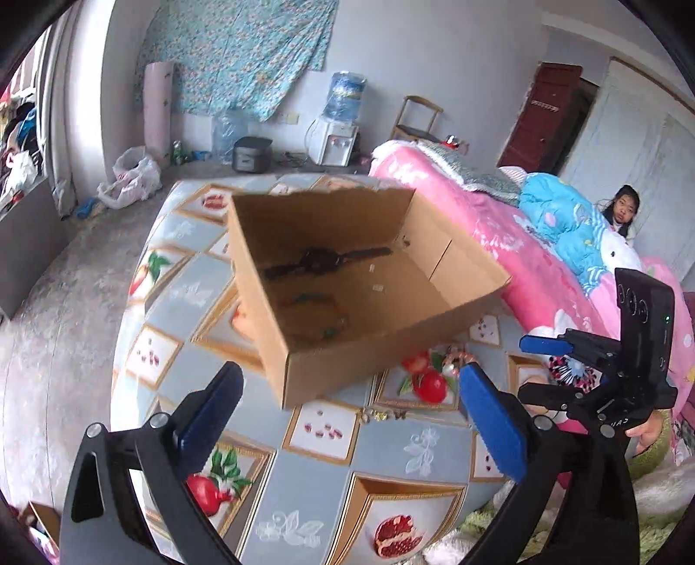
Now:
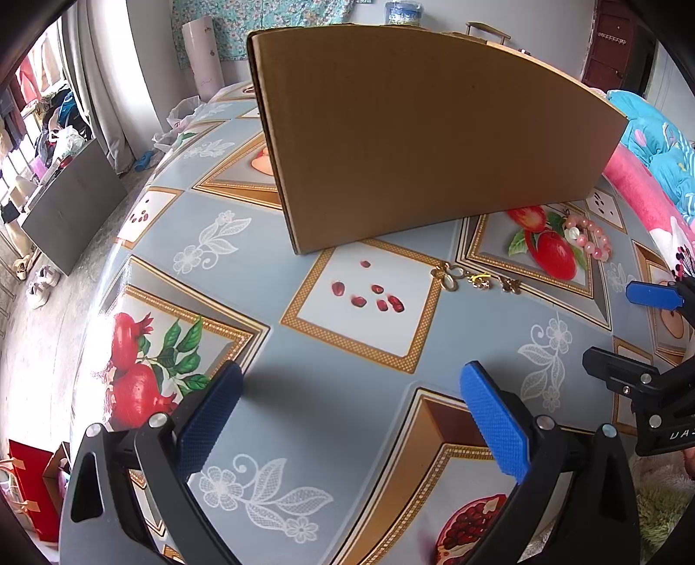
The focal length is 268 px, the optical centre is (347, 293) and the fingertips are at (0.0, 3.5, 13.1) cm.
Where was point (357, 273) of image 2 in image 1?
[316, 418]
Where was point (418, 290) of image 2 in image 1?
[348, 425]
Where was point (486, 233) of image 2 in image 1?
[387, 383]
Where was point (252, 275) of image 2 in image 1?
[258, 421]
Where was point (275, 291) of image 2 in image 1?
[275, 430]
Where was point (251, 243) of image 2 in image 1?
[251, 399]
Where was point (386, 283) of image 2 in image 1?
[332, 423]
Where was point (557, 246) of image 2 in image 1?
[435, 381]
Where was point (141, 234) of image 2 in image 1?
[159, 378]
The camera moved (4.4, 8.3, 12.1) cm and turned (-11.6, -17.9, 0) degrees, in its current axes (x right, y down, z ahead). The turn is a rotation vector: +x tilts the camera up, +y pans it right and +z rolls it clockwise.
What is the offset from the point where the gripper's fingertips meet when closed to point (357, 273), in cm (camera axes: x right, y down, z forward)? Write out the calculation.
In image 1: (316, 418)
Lens distortion: too large to triangulate
Depth ≈ 14.1 cm
Right of the camera = (x − centre x) × depth / focal length = (357 − 347) × 14.1 / 268 = 0.5 cm
Down from the camera = (y − centre y) × depth / focal length = (273 − 293) × 14.1 / 268 = -1.1 cm
From the fingertips = (right, down, depth) − fingertips = (0.5, -1.1, 14.1) − (0.0, 3.5, 13.1) = (0.5, -4.6, 1.0) cm
Would closing now pinch that exact spot? no
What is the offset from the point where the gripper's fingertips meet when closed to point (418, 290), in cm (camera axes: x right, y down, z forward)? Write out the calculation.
In image 1: (348, 425)
Lens distortion: too large to triangulate
Depth ≈ 13.5 cm
Right of the camera = (x − centre x) × depth / focal length = (418 − 347) × 13.5 / 268 = 3.6 cm
Down from the camera = (y − centre y) × depth / focal length = (290 − 293) × 13.5 / 268 = -0.2 cm
From the fingertips = (right, down, depth) − fingertips = (3.6, -0.2, 13.5) − (0.0, 3.5, 13.1) = (3.6, -3.7, 0.4) cm
Would closing now pinch that exact spot? no
